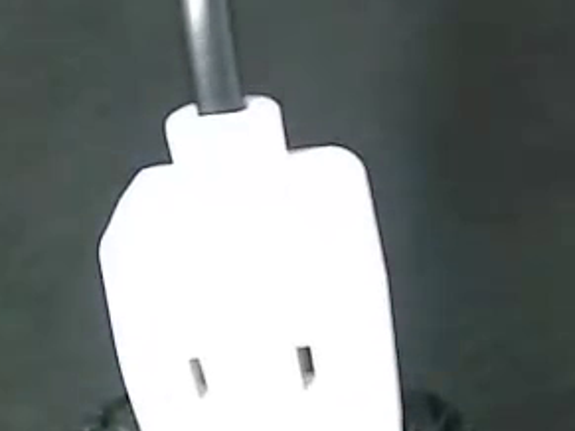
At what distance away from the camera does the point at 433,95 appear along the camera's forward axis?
0.555ft

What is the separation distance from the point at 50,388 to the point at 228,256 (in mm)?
88

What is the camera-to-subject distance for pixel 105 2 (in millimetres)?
165

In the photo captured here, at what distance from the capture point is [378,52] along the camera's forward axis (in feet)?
0.55

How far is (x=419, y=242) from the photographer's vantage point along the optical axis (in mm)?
175

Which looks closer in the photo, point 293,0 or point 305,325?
point 305,325

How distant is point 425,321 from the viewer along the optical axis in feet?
0.58

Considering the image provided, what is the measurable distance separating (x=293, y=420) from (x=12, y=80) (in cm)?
9.1

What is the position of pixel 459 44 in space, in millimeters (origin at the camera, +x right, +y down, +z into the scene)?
(32, -31, 167)

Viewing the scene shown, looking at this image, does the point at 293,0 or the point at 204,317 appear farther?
the point at 293,0

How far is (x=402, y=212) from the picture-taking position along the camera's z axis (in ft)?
0.57

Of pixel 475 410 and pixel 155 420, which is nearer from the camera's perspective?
pixel 155 420

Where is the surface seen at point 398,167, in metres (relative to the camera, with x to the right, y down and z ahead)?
(0.021, -0.009, 0.172)

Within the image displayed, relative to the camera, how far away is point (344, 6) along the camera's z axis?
6.52 inches

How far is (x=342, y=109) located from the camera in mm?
169

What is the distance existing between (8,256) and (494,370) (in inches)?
3.89

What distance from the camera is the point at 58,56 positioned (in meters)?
0.17

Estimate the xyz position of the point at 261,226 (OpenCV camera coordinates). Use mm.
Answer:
(-3, 1, 105)

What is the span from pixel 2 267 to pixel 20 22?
4.5cm

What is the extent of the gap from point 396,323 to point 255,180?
8.2 cm

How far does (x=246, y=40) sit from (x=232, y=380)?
78 mm
